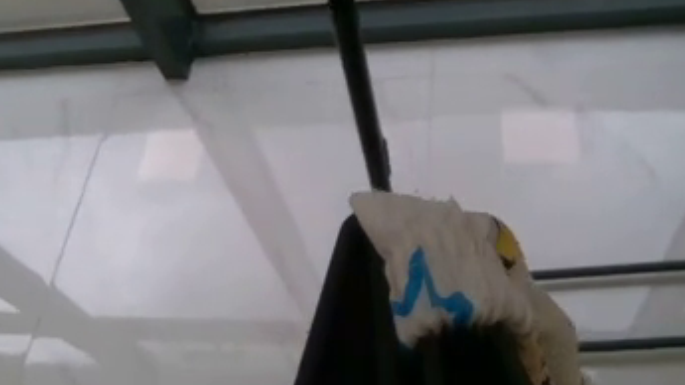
- Measured from the camera, is the spot at (626, 22) farther than the spot at (161, 270)?
- Yes
- Measured from the camera, is the spot at (618, 364) farther than the spot at (630, 84)?
- No
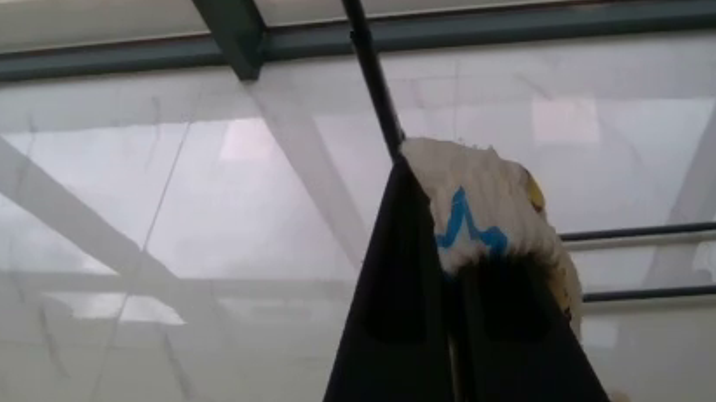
- Measured from the camera, is the spot at (56, 173) farther than the spot at (314, 256)?
- Yes
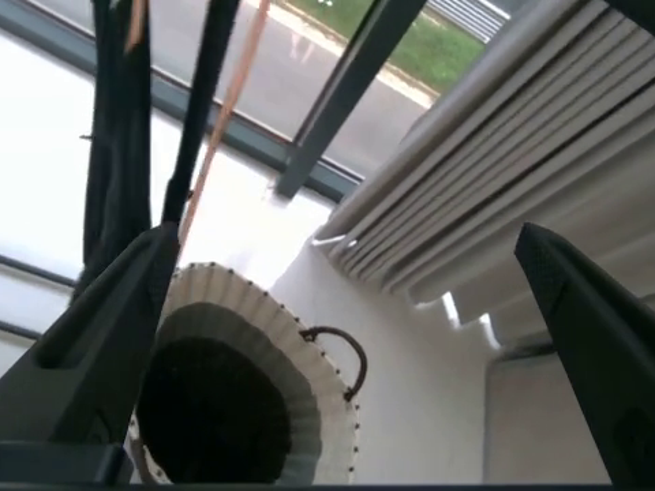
- Measured from the camera, is the spot at (199, 362) farther than the spot at (351, 253)?
- No
